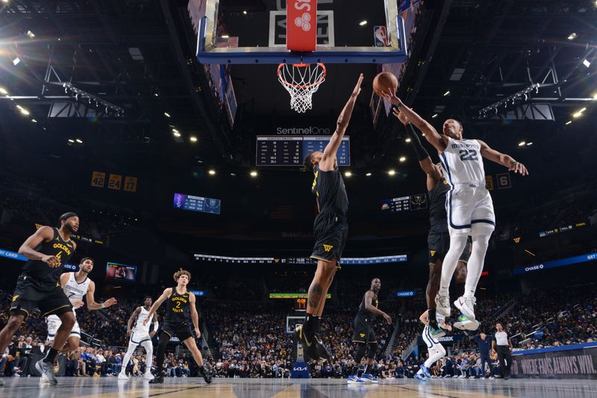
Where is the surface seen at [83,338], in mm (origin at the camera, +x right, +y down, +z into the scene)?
(-10250, 6644, 20125)

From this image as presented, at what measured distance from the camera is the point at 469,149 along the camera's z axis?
4.82 metres

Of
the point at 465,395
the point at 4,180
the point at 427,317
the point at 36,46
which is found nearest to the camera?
the point at 465,395

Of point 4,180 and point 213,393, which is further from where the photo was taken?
point 4,180

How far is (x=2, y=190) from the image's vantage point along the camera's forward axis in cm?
2108

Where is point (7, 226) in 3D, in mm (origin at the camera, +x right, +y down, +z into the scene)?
(-13666, 1298, 19875)

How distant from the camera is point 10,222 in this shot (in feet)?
65.3

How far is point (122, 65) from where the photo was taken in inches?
531

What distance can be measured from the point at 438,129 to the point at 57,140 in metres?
19.5

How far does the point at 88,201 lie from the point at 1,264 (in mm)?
5470

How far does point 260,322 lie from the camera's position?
91.9 ft

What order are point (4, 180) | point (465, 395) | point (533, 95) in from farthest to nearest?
point (4, 180) → point (533, 95) → point (465, 395)

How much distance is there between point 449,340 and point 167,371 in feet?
51.2

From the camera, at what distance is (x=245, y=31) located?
1470 cm

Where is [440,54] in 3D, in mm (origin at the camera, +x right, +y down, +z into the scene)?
(4356, -4413, 12953)

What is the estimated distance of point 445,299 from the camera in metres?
4.78

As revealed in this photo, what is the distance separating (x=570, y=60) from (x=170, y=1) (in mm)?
12970

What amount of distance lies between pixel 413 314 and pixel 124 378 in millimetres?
21333

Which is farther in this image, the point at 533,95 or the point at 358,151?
the point at 358,151

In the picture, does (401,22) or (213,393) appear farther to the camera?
(401,22)

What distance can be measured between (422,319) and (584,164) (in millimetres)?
22873

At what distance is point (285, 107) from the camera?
20.5 m

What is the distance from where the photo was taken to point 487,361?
1273 cm
